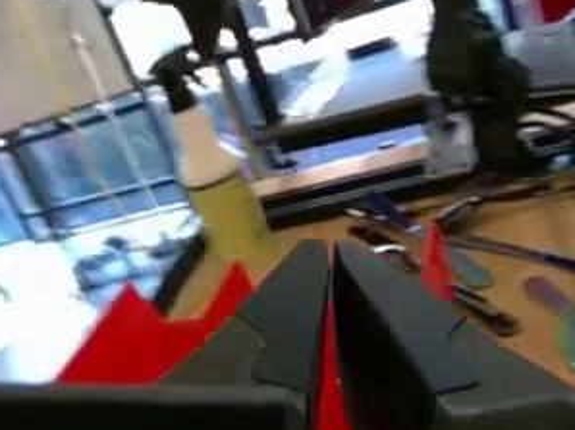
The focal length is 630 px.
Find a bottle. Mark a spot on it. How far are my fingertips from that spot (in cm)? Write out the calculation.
Where the fingertips would meet: at (329, 269), depth ≈ 11.0 cm
Bottle: at (224, 203), depth ≈ 67.0 cm
Forward = object depth - fingertip depth = 67.0 - 11.0 = 56.0 cm
Right of the fingertips ≈ -6.0 cm
Down from the fingertips ≈ 2.7 cm
Distance = sqrt(forward^2 + right^2 + down^2) = sqrt(56.0^2 + (-6.0)^2 + 2.7^2) = 56.4 cm
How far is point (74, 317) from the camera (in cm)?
339.6
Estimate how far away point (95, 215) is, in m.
4.009
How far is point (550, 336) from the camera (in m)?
0.442
